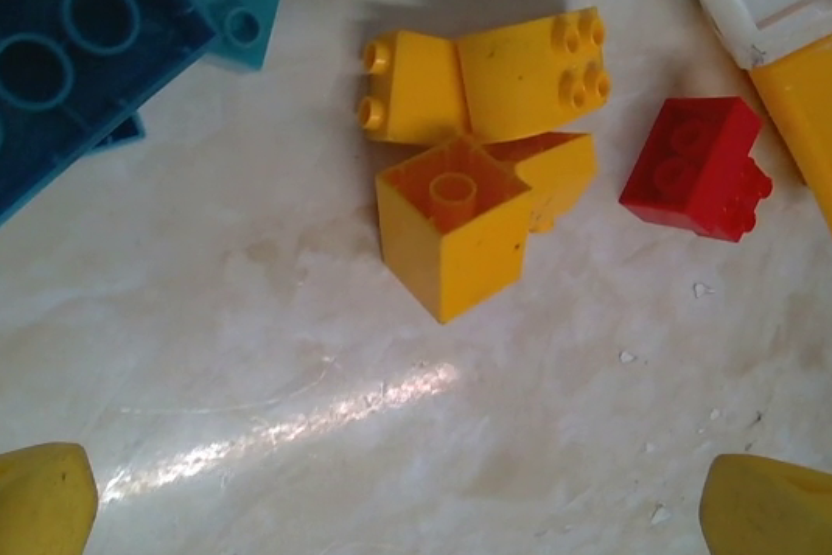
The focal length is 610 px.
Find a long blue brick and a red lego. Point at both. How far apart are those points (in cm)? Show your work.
Long blue brick: at (56, 42), depth ≈ 11.1 cm
Red lego: at (695, 181), depth ≈ 22.2 cm
Gap across the image ≈ 17.2 cm
Depth gap = 22.2 − 11.1 = 11.1 cm
Distance = √(gap across the image² + depth gap²) = √(17.2² + 11.1²) = 20.5 cm
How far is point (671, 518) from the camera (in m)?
0.309
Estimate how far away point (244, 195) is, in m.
0.176
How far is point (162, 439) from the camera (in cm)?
17.9
